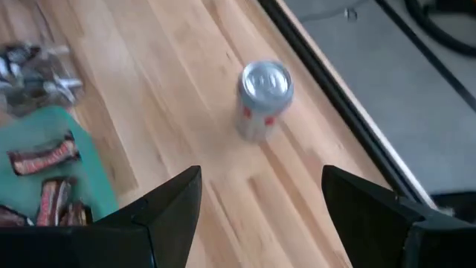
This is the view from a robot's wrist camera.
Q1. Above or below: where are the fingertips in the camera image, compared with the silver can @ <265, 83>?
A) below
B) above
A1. A

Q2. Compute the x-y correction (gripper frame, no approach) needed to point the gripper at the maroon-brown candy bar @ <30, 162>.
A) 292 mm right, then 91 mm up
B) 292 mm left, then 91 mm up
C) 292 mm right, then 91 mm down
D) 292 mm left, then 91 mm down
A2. D

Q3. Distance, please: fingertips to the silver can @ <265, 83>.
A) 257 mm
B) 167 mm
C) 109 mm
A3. B

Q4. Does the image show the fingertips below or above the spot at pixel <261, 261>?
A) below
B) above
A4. B

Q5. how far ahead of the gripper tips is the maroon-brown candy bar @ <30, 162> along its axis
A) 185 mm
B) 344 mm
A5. A

